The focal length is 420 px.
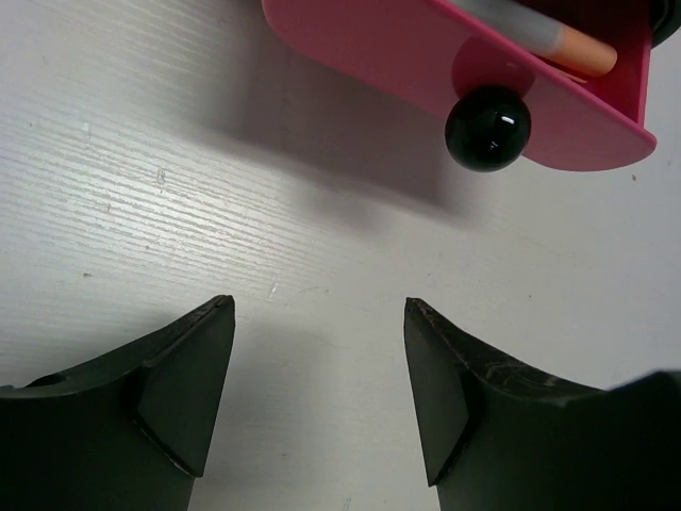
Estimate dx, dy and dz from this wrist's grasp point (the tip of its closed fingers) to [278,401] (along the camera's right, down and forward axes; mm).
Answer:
(-21, 54, 56)

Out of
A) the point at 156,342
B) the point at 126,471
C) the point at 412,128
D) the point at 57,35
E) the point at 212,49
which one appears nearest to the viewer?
the point at 126,471

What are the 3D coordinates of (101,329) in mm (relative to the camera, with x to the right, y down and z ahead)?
(-95, 29, 171)

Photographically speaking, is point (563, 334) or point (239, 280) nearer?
point (239, 280)

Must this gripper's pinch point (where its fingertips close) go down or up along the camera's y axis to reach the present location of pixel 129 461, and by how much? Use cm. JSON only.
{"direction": "down", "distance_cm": 2.0}

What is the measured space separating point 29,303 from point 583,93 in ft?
0.725

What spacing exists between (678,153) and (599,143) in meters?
0.356

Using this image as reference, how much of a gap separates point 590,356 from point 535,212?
0.128 metres

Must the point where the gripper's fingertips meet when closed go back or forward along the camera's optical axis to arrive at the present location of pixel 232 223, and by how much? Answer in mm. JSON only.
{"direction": "forward", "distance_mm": 51}

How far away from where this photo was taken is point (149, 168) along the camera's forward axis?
184mm

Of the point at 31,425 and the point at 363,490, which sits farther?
the point at 363,490

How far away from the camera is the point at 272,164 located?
0.212 m

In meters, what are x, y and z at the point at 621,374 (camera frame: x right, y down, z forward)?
(0.248, 0.098, 0.354)

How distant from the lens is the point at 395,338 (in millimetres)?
242

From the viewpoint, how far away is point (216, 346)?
12.8cm

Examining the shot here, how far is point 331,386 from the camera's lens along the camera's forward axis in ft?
0.724

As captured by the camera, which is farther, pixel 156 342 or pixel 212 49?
pixel 212 49

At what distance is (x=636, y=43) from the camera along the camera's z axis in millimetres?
194

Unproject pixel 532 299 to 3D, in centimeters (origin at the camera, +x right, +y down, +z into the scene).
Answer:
(14.6, 2.9, 30.3)

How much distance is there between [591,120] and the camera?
0.163m

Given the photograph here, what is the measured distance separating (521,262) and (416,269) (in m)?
0.098

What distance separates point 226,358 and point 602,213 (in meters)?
0.351

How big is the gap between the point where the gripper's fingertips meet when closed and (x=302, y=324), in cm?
6.8

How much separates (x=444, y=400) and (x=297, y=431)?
0.134 meters

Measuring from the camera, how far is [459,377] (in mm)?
83

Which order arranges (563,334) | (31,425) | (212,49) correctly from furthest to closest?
(563,334)
(212,49)
(31,425)

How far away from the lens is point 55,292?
16.4 cm
